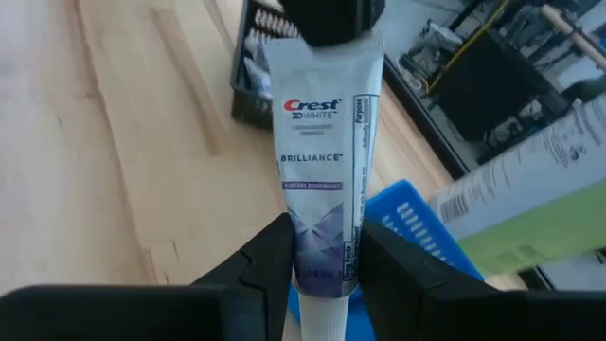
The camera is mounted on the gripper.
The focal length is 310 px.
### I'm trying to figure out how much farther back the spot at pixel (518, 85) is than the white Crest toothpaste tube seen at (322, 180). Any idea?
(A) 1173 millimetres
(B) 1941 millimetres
(B)

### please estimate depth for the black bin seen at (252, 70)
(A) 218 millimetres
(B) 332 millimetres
(B)

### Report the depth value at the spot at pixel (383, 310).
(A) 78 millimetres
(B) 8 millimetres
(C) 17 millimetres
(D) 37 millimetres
(A)

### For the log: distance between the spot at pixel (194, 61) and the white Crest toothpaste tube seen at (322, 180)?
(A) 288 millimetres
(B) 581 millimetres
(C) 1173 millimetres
(A)

